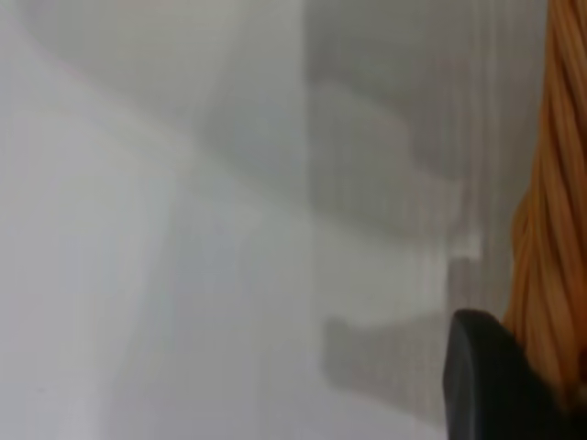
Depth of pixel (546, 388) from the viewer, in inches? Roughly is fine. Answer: 4 in.
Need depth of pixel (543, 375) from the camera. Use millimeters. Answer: Roughly 107 mm.
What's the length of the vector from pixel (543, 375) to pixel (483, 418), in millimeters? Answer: About 26 mm, straight-line.
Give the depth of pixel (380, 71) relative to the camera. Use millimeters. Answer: Roughly 191 mm from the viewpoint.
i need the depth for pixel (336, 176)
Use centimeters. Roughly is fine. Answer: That's 20 cm.
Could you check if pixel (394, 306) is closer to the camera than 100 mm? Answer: Nope
